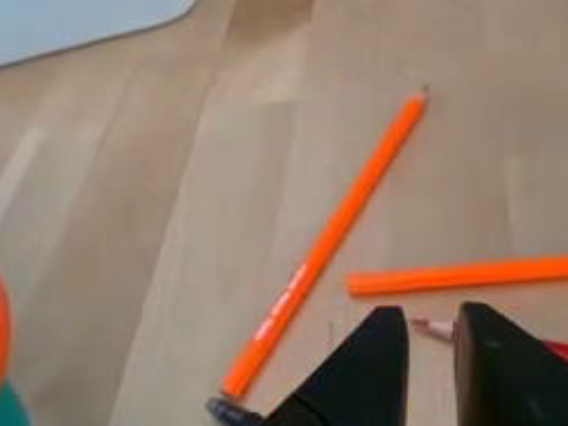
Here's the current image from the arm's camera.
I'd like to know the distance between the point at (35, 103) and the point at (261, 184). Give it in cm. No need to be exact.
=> 15 cm
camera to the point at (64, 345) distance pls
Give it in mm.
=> 282 mm
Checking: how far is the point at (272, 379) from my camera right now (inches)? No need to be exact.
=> 10 in
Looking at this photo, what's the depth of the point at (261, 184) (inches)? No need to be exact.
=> 13 in
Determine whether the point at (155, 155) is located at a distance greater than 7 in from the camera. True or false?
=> true
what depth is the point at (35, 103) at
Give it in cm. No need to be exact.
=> 40 cm
